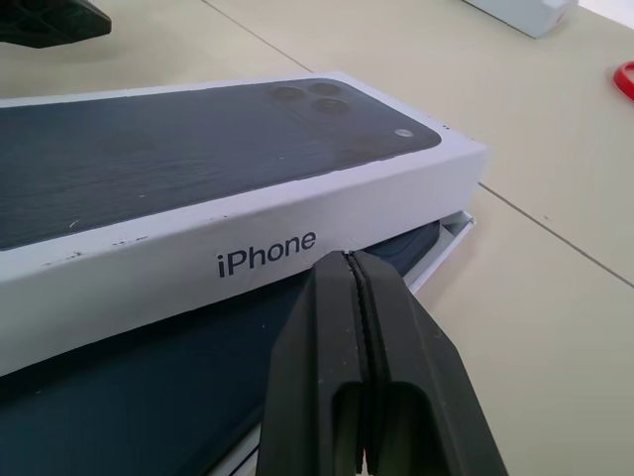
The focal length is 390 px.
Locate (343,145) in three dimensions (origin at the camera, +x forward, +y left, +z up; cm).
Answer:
(13.7, -1.1, 3.2)

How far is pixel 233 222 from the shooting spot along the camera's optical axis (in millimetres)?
96

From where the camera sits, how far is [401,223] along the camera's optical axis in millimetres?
134

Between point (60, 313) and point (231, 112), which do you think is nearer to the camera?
point (60, 313)

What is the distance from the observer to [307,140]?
137 mm

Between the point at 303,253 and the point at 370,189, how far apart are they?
2.8 cm

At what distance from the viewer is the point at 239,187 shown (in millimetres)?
106

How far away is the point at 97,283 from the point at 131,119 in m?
0.072

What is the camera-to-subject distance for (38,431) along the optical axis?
0.283 feet

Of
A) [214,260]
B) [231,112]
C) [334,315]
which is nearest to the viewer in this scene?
[334,315]

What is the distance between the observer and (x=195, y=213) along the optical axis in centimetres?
9.5

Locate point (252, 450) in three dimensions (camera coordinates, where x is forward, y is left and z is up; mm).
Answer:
(88, 14, -49)

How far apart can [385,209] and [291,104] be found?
0.070 m

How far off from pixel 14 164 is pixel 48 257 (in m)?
0.045

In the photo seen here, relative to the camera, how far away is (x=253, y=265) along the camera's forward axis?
0.340 ft

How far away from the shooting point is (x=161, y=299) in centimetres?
9.6

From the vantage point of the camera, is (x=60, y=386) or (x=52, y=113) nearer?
(x=60, y=386)
